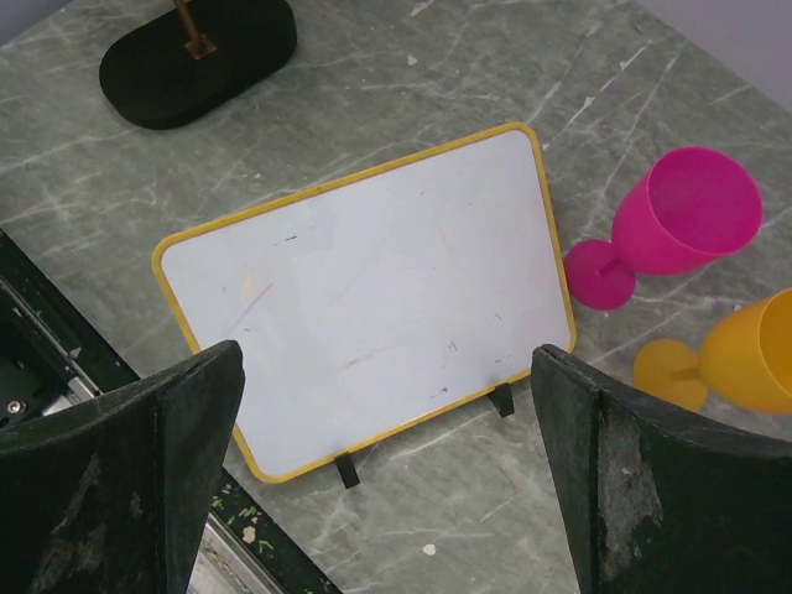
Test item: indicate whether the pink plastic goblet is located left or right of the gripper. Reply in plain English. Measured against the claw, the pink plastic goblet lies right.
Determine whether the whiteboard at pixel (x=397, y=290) is within 20 in of the end-effector fingertips. Write 1 for yes and 0 for no. 1
How far must I push the gripper forward so the fingertips line up with the pink plastic goblet? Reply in plain English. Along the tool axis, the pink plastic goblet sits beyond the tool tip by 8.3 in.
